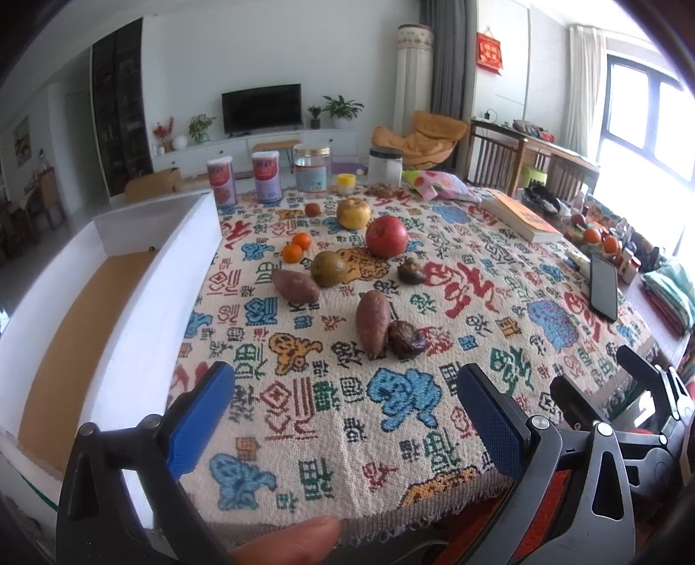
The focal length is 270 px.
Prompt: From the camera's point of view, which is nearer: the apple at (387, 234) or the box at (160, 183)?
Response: the apple

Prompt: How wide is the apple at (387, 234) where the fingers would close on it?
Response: about 0.06 meters

